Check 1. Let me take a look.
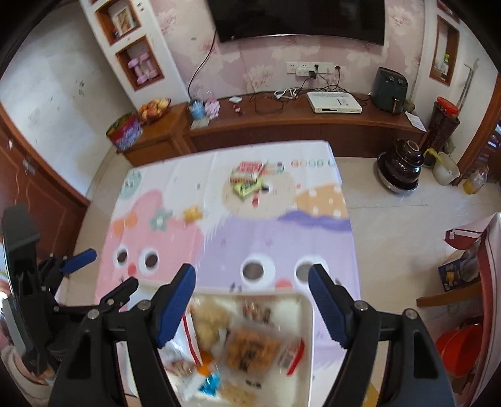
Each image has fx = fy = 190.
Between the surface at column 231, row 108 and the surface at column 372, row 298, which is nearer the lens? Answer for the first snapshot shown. It's the surface at column 372, row 298.
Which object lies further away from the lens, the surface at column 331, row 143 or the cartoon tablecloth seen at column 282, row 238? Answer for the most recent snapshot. The surface at column 331, row 143 is further away.
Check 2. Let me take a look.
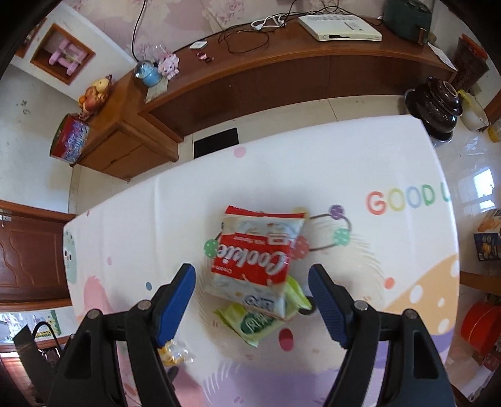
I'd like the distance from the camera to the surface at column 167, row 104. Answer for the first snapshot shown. 41.5 inches or so.
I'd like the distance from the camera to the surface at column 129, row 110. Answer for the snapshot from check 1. About 83.7 inches from the camera.
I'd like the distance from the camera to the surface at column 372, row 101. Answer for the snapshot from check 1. It's about 40.2 inches away.
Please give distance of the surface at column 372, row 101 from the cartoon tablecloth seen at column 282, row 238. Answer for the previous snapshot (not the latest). I get 54.5 inches.
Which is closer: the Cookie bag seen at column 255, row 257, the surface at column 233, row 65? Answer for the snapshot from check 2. The Cookie bag seen at column 255, row 257 sits closer.
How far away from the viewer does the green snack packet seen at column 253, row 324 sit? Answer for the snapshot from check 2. Roughly 5.8 inches from the viewpoint.
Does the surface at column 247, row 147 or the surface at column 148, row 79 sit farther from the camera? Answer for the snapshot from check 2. The surface at column 148, row 79 lies farther out.
